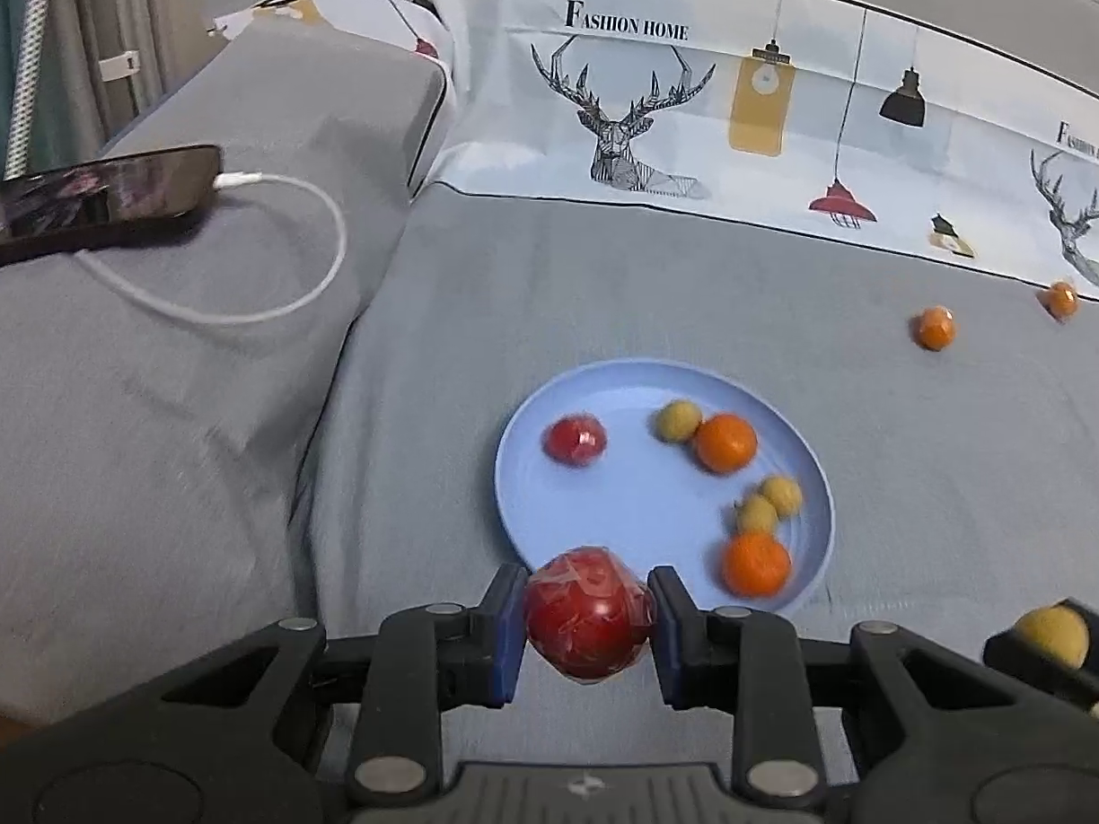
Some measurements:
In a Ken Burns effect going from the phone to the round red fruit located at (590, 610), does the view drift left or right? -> right
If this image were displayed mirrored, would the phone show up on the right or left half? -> right
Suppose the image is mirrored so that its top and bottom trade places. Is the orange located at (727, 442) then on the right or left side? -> right
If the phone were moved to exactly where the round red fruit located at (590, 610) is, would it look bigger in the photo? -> yes
